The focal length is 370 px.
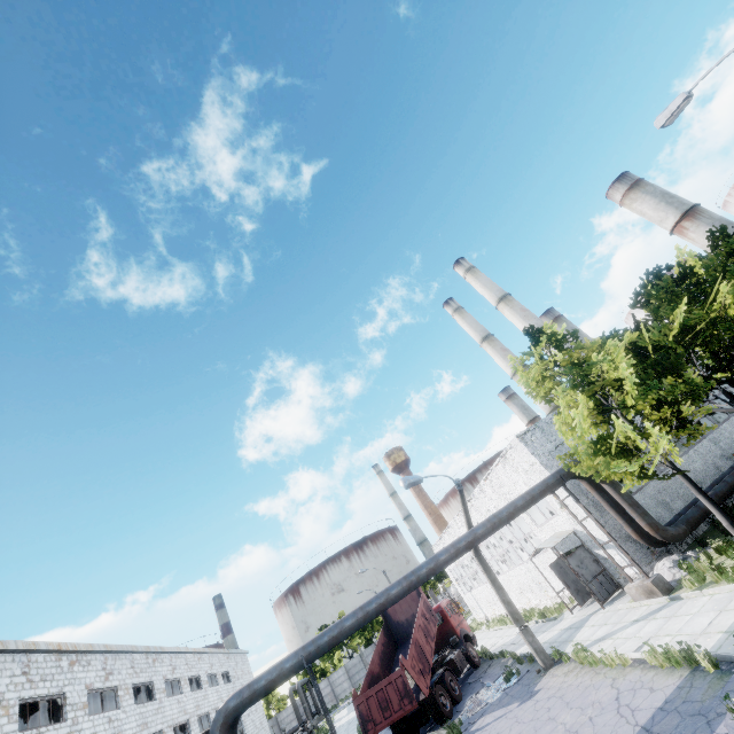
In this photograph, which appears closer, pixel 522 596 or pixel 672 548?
pixel 672 548

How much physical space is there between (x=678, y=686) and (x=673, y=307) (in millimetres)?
12160

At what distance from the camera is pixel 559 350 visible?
1475 cm

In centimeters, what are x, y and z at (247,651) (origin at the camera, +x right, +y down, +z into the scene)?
(-1493, 3550, 4572)

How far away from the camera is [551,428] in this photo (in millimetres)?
20094

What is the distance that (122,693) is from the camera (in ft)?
64.4

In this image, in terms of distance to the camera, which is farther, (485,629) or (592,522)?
(485,629)

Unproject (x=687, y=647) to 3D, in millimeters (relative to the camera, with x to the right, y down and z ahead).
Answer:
(7800, 6823, 8930)

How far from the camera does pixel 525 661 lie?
1712 centimetres

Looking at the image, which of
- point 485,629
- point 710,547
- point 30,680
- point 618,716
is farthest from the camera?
point 485,629

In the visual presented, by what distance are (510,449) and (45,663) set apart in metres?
23.7

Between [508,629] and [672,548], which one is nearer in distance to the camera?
[672,548]

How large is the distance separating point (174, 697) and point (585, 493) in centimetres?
2937

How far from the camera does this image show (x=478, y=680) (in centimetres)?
1927

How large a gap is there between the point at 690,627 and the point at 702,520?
6.97 meters

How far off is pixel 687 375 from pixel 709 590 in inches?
267

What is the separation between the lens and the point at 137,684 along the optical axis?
70.4ft

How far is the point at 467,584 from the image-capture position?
3506cm

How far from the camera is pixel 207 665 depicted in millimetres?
32375

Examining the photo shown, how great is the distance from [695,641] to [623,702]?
98.6 inches

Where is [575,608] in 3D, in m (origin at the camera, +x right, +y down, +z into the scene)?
(11.08, 12.85, 19.53)

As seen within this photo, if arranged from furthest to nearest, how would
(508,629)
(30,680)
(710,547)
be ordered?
(508,629) > (30,680) > (710,547)

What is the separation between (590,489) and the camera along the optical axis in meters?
17.0
